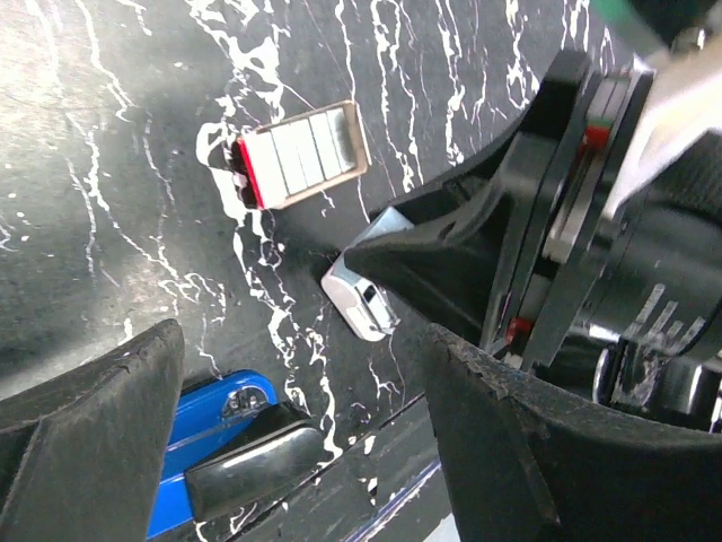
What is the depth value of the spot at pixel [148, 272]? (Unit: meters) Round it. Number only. 0.21
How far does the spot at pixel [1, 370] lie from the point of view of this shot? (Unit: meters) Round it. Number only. 0.18
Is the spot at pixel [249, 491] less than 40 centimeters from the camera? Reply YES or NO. YES
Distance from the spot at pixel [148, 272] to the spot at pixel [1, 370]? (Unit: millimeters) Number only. 70
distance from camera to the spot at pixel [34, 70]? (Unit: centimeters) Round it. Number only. 17
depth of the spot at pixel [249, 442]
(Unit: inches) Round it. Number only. 8
